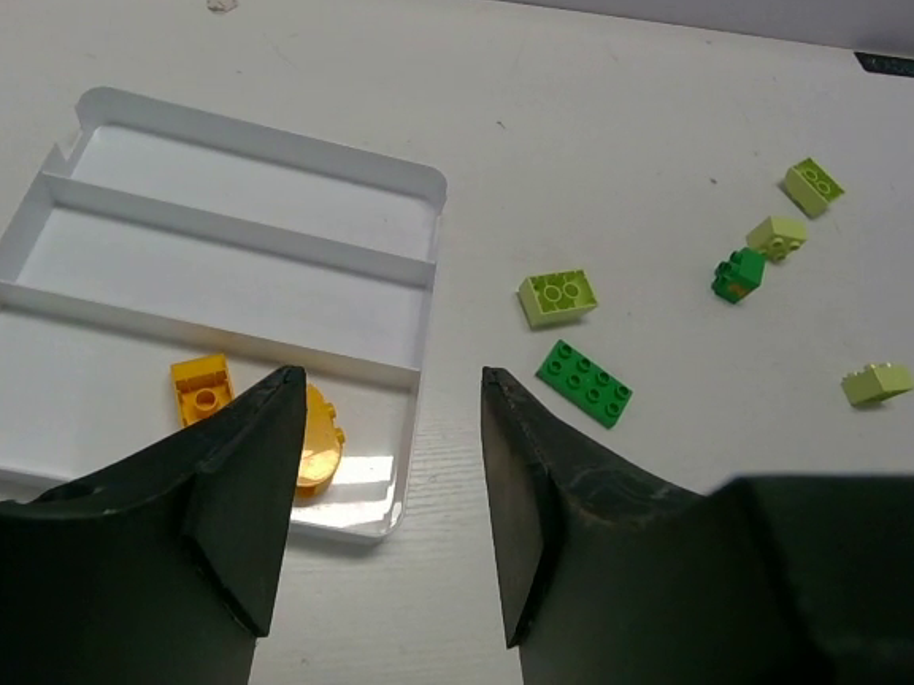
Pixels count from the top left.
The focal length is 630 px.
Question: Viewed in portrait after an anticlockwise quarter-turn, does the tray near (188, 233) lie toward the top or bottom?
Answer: bottom

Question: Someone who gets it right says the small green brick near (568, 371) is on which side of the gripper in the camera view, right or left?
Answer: right

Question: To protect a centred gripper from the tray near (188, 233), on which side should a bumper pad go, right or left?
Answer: left

